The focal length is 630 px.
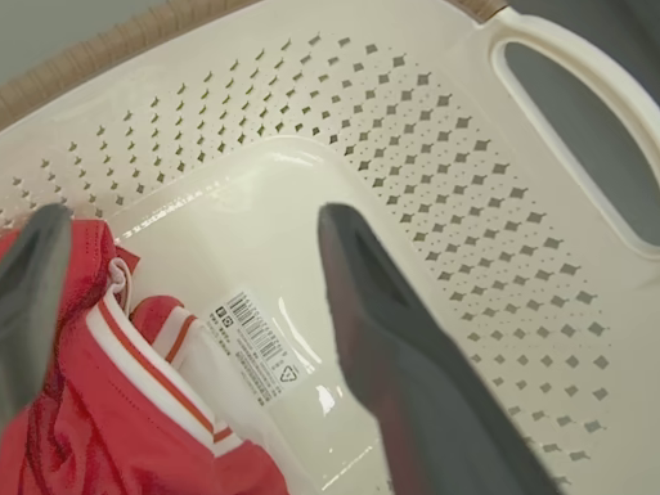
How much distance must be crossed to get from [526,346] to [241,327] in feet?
0.43

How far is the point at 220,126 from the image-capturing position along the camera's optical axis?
302 mm

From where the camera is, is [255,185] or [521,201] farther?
[255,185]

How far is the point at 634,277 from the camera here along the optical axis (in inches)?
10.10

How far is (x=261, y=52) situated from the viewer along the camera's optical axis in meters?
0.27

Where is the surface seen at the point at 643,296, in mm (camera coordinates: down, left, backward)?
(17, -112, -255)

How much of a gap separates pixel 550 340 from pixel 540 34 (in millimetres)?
127

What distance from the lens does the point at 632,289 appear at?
25.9 cm

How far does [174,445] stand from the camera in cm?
22.8

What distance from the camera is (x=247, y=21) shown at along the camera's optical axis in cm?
24.5

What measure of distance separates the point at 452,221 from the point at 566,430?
0.10 m

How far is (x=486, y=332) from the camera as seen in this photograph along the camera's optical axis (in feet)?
1.04

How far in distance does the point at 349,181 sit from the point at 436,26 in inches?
4.18

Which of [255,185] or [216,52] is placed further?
[255,185]

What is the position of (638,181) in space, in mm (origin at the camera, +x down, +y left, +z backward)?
(-44, -199, -452)

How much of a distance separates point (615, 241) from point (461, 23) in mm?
100

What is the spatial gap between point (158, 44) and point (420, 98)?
12.0 cm

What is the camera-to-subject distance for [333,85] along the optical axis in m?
0.30

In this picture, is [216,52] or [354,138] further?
[354,138]

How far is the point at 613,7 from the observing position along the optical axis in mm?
433

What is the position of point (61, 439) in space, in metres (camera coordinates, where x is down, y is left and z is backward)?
(0.069, 0.094, -0.212)
